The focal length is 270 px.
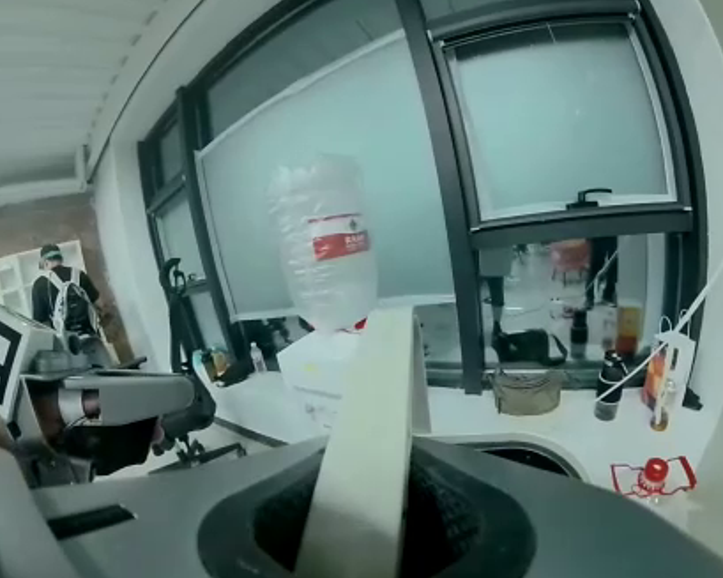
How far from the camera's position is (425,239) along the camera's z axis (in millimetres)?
1121

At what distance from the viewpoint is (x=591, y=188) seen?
76.4 centimetres

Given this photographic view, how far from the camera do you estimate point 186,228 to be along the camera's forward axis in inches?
77.05

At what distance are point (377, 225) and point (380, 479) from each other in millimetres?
1199

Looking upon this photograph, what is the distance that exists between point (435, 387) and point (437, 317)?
1.130ft

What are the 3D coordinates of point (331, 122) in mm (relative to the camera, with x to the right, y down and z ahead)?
(-150, -808, 1186)

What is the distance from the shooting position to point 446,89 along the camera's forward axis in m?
0.875

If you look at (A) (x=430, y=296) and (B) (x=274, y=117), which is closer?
(A) (x=430, y=296)

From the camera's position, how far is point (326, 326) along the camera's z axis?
694mm

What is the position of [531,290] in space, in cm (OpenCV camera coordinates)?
(75.1, 0.3, 105.9)

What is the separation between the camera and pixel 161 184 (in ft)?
6.885

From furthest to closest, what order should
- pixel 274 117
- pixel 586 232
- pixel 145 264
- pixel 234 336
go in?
pixel 145 264 > pixel 234 336 > pixel 274 117 > pixel 586 232

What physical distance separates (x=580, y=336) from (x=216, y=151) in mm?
2424

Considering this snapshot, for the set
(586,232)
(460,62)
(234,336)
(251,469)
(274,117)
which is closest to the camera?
(251,469)

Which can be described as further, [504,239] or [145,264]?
[145,264]

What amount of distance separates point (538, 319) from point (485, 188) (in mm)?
647

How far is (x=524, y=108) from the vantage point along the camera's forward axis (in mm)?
812

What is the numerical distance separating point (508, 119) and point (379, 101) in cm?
55.1

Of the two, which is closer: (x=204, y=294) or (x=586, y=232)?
(x=586, y=232)

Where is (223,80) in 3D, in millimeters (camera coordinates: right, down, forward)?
(-995, -1501, 1538)

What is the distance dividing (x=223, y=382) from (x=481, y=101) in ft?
7.126

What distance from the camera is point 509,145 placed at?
874 millimetres

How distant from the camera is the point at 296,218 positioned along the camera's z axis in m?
0.628
